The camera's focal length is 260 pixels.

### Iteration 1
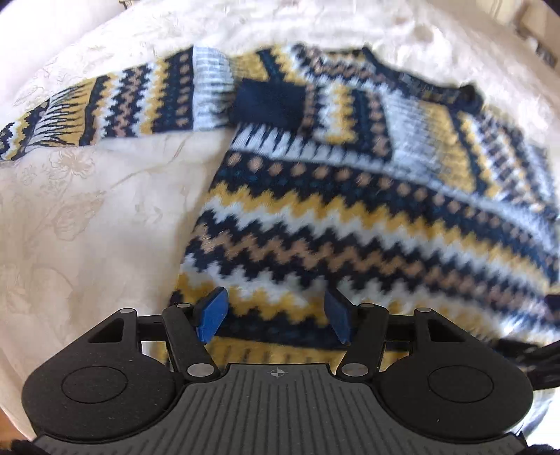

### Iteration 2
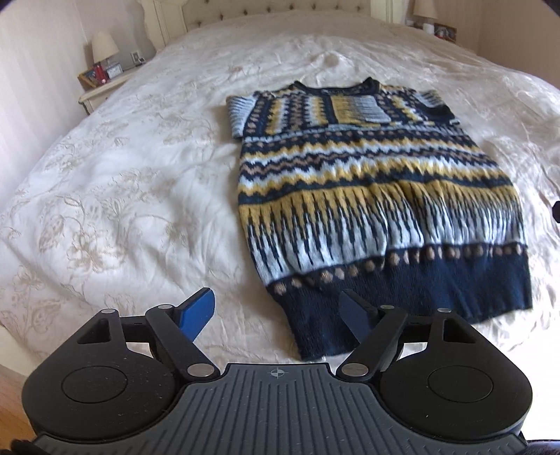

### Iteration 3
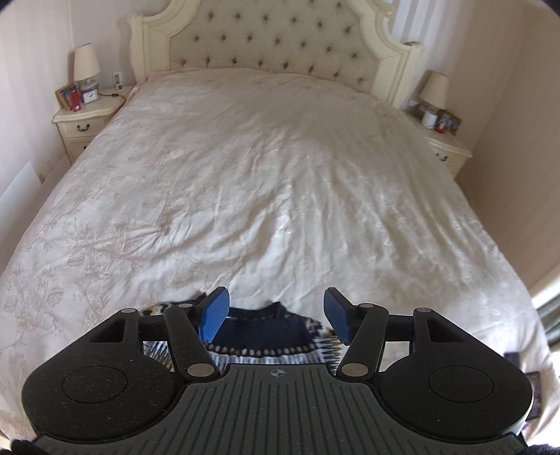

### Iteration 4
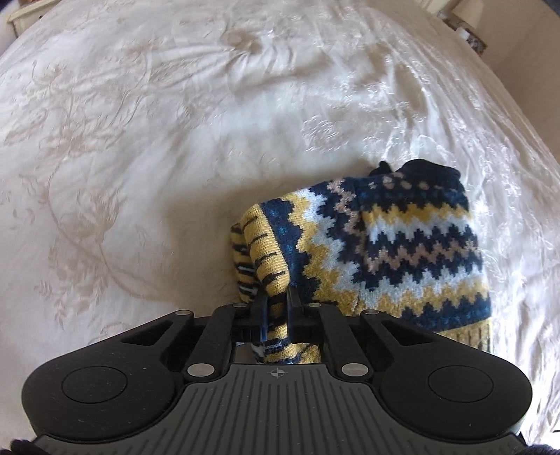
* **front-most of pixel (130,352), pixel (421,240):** Pixel (130,352)
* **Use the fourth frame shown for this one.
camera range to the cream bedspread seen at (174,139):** 18.6 cm
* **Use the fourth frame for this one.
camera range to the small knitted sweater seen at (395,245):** 17.2 cm
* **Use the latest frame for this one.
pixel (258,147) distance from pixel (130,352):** 17.9 cm
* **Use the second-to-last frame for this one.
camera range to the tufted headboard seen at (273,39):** 122.6 cm
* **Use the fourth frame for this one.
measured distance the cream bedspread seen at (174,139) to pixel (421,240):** 20.6 cm
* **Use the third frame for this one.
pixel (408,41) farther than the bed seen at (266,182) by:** 39.4 cm
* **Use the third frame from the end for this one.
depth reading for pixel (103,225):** 26.1 cm
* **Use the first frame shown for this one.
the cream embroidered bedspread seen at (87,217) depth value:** 16.7 cm
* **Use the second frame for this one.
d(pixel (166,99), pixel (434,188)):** 60.0 cm
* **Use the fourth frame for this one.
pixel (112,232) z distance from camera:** 14.9 cm
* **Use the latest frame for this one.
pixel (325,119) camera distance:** 23.9 cm
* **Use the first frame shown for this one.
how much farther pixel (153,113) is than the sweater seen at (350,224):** 4.7 cm
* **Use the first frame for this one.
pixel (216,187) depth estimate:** 17.8 cm
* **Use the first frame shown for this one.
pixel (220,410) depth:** 4.7 cm
